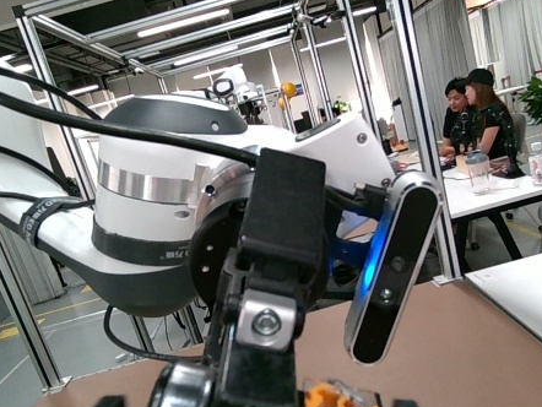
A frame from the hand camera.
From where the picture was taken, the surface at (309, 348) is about 44 inches away.
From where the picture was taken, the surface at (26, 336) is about 52 inches away.
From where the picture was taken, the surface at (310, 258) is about 7 inches away.
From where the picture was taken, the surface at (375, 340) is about 10 inches away.
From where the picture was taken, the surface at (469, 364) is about 35 inches away.
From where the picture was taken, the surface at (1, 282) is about 51 inches away.
